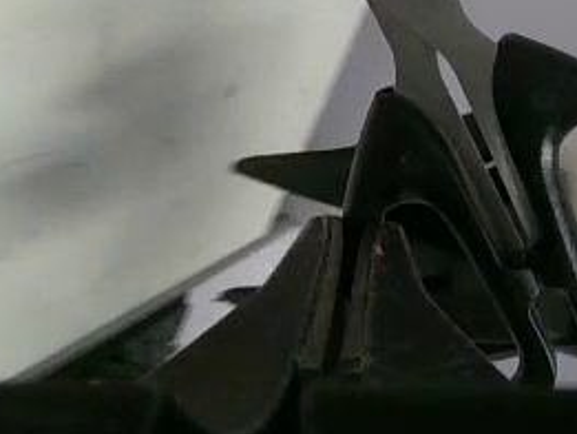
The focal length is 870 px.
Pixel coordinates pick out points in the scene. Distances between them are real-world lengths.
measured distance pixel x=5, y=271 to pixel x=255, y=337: 379mm
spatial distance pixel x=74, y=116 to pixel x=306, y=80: 265mm
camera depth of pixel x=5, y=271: 449mm
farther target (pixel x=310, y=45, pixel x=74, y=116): Pixel x=310, y=45
